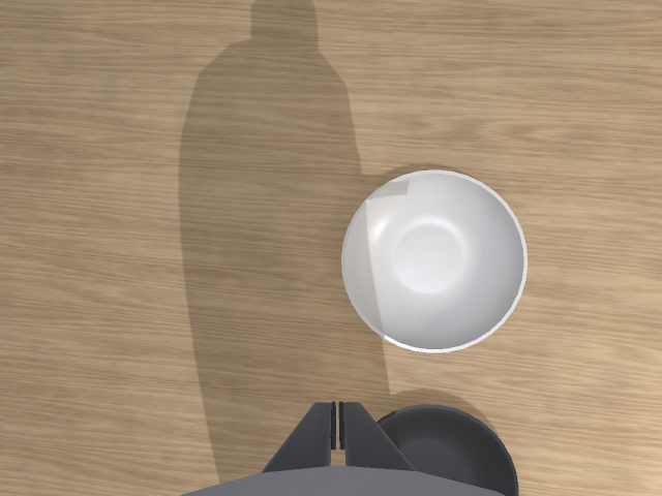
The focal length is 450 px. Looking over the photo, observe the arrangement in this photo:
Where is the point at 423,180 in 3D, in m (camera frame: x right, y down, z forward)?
(0.079, -0.058, 0.382)

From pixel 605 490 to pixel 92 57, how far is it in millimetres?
630

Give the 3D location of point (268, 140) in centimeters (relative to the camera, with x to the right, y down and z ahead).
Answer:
(-5.9, -10.3, 42.3)

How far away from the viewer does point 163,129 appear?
16.99 inches

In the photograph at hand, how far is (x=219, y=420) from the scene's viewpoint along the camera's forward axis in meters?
0.431

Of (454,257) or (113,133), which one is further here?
(113,133)

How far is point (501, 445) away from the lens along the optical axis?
1.247ft

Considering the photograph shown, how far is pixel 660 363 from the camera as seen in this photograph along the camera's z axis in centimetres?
39.7

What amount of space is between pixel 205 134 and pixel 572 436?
44.0 centimetres

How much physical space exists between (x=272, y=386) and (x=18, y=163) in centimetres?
33.6

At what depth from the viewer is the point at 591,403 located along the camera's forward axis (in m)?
0.402

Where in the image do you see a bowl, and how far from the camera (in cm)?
(434,260), 40.8 cm

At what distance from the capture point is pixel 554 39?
0.400m

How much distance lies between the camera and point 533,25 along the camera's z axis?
401 mm

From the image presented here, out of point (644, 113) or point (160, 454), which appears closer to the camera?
point (644, 113)

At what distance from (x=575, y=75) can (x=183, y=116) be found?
363mm

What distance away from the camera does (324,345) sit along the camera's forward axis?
422 mm
